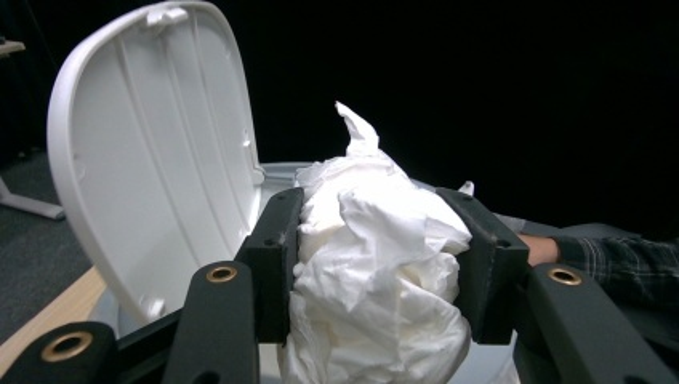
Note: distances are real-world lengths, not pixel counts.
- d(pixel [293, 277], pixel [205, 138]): 13.9 cm
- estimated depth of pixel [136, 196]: 13.6 cm
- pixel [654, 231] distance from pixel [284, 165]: 148.8 cm
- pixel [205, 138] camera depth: 19.4 cm
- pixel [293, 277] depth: 8.1 cm
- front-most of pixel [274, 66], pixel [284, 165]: Pixel [284, 165]
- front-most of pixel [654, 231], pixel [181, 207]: Pixel [181, 207]
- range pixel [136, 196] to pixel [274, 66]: 117.6 cm
